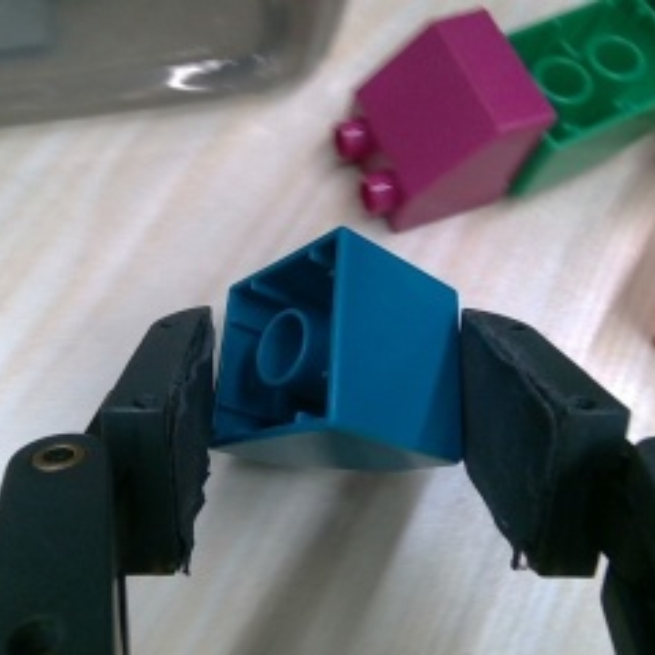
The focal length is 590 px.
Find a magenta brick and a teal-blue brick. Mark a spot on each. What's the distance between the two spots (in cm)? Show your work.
Magenta brick: at (451, 115), depth ≈ 12.3 cm
Teal-blue brick: at (350, 356), depth ≈ 8.4 cm
Gap across the image ≈ 5.4 cm
Depth gap = 12.3 - 8.4 = 3.9 cm
Total distance = √(gap across the image² + depth gap²) = √(5.4² + 3.9²) = 6.7 cm
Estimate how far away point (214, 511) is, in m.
0.117
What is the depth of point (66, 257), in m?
0.136
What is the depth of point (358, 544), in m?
0.116
